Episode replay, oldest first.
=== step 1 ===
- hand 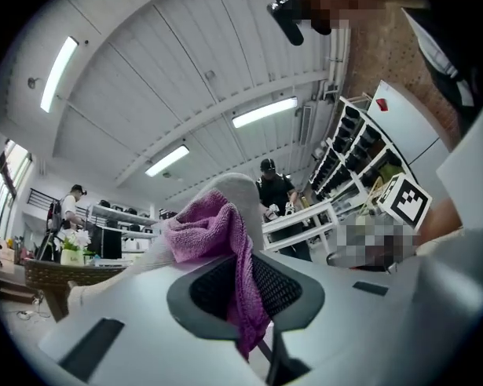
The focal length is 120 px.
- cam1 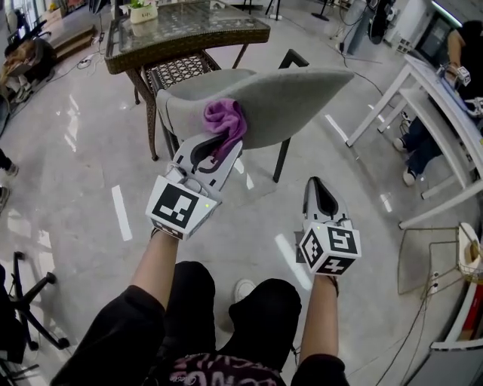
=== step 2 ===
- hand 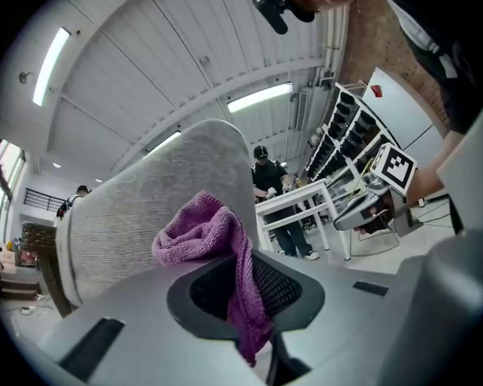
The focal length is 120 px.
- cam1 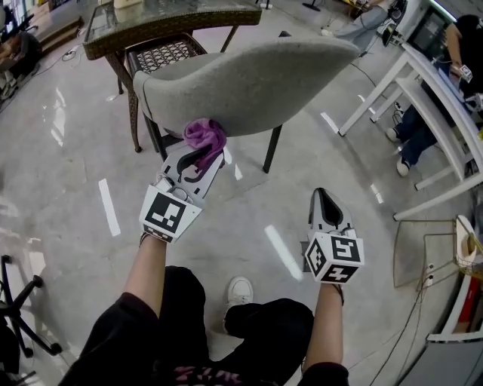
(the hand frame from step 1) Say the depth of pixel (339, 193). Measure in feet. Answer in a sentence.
In camera coordinates, pixel (339, 193) has a depth of 7.6 ft.
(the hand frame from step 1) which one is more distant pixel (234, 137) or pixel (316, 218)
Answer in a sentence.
Seen from the camera, of pixel (234, 137) and pixel (316, 218) the further one is pixel (234, 137).
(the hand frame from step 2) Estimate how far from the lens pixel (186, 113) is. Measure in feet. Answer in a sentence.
The camera sees pixel (186, 113) at a depth of 5.9 ft.
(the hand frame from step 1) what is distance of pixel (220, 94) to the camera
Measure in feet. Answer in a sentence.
Pixel (220, 94) sits 5.5 ft from the camera.
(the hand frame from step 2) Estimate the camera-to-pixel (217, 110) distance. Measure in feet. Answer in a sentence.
Pixel (217, 110) appears at a camera distance of 6.9 ft.
